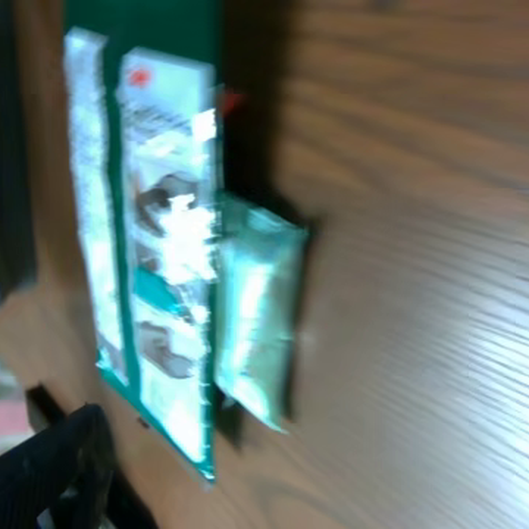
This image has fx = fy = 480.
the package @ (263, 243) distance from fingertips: 145 millimeters.
